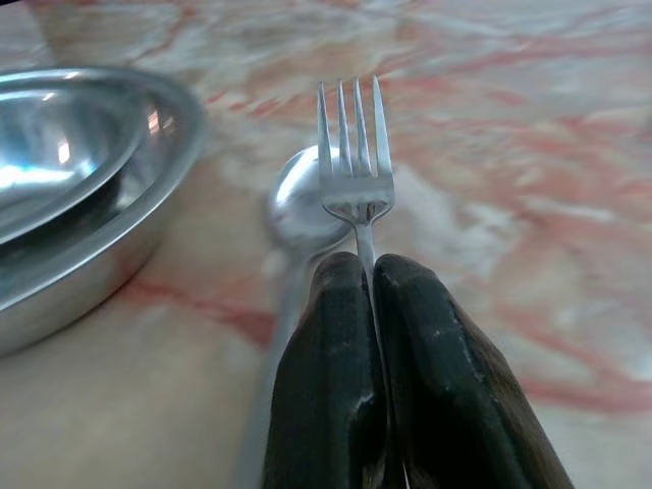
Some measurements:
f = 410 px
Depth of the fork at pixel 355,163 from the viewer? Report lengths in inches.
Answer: 5.9 in.
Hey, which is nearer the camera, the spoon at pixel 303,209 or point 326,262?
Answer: Point 326,262.
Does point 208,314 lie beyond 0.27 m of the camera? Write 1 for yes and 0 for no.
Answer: 0
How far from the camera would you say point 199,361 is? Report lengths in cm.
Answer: 13.1 cm.
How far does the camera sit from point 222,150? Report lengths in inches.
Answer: 9.0 in.
